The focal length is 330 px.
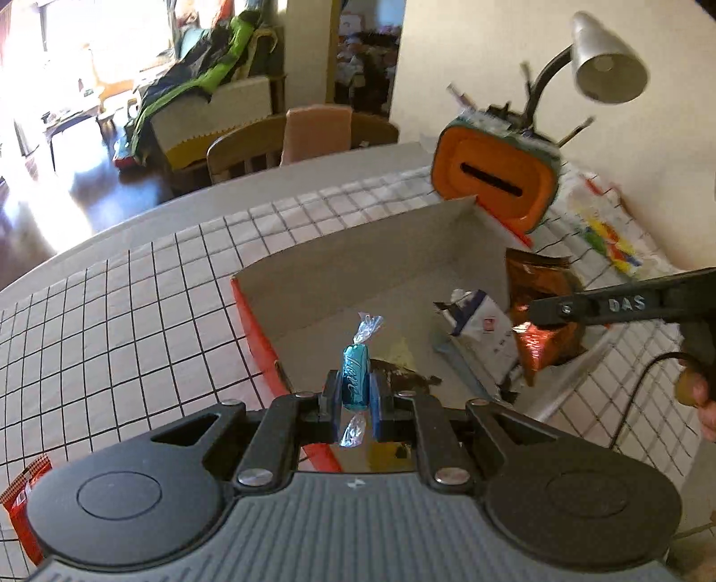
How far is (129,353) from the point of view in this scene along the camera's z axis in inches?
11.81

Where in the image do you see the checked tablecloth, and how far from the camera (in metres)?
(134,305), 0.341 metres

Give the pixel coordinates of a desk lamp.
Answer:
(604, 58)

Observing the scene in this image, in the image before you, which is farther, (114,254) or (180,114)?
(180,114)

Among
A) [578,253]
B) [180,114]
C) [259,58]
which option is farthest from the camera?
[259,58]

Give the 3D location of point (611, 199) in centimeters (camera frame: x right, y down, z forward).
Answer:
(55.5, -21.3, 55.0)

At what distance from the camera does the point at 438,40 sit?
78.3cm

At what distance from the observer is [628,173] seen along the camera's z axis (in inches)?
21.14

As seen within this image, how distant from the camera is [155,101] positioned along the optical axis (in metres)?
1.246

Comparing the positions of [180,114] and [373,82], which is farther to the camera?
[373,82]

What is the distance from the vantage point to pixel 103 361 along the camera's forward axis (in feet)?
0.946

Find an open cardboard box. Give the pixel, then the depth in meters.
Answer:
(313, 264), 0.287 meters

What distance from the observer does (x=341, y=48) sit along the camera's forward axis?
2780 mm

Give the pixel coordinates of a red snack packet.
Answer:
[20, 506]

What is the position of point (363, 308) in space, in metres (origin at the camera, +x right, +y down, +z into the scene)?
(0.009, 0.011, 0.359)

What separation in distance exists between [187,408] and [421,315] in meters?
0.258

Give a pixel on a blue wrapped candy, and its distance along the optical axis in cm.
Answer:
(355,375), 13.2 cm

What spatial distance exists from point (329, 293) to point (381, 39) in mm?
3628

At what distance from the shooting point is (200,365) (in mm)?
305

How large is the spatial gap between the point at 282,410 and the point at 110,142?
141.44 inches

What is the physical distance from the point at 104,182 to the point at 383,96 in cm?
260.6

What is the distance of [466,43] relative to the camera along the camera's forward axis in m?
0.717

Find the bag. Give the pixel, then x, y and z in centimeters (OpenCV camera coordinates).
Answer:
[539,281], at (12.9, -1.1, 21.1)
